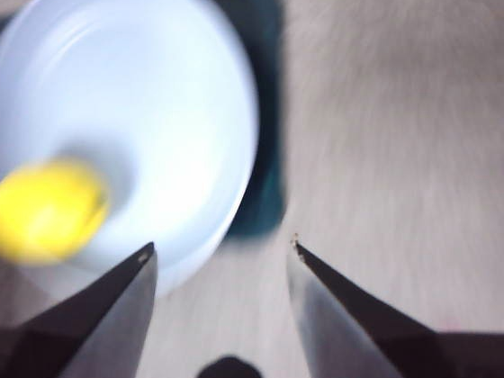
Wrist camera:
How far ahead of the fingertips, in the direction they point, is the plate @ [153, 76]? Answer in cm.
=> 14.1 cm.
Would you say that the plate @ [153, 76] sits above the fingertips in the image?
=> Yes.
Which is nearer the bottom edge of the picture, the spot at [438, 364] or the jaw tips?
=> The spot at [438, 364].
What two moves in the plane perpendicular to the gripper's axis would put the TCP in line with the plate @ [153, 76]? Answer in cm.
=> Left: 4.3 cm, up: 3.8 cm.
